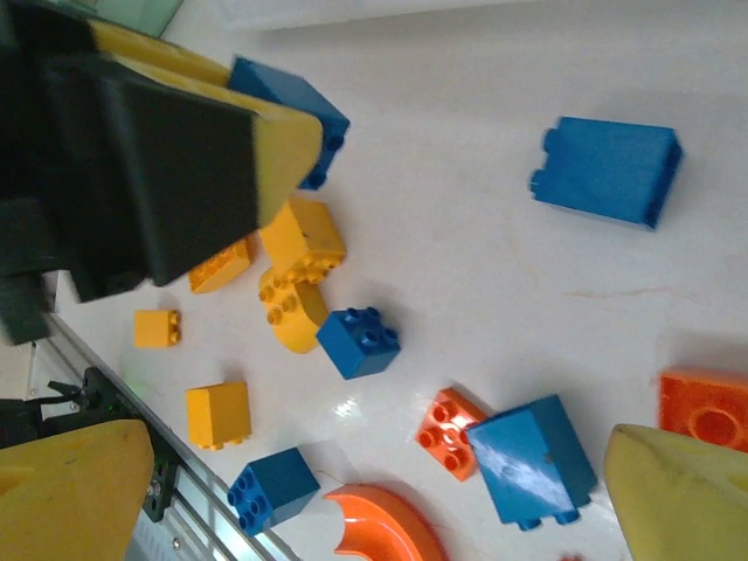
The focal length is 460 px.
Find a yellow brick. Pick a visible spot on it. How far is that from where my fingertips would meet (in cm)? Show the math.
Where the fingertips would meet: at (378, 444), depth ≈ 9.4 cm
Yellow brick: at (216, 408), depth ≈ 31.7 cm
Forward = object depth - fingertip depth = 31.7 - 9.4 = 22.3 cm
Right of the fingertips ≈ -10.9 cm
Down from the fingertips ≈ 5.5 cm
Straight-line distance = sqrt(forward^2 + right^2 + down^2) = sqrt(22.3^2 + (-10.9)^2 + 5.5^2) = 25.4 cm
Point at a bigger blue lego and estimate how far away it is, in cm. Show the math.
Pixel: (535, 470)
Edge pixels: (510, 410), (559, 522)
Span in pixels = sqrt((559 - 510)^2 + (522 - 410)^2) = 122 px
Real span ≈ 4.4 cm
Distance from the camera = focal length * real span / span in pixels = 460 * 4.4 / 122 = 16.6 cm
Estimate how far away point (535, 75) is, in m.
0.205
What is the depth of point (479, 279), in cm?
22.1
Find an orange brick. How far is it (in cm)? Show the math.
Pixel: (452, 414)
Edge pixels: (433, 458), (477, 407)
Span in pixels = sqrt((477 - 433)^2 + (458 - 407)^2) = 67 px
Real span ≈ 3.3 cm
Distance from the camera = focal length * real span / span in pixels = 460 * 3.3 / 67 = 22.7 cm
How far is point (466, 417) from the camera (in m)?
0.214
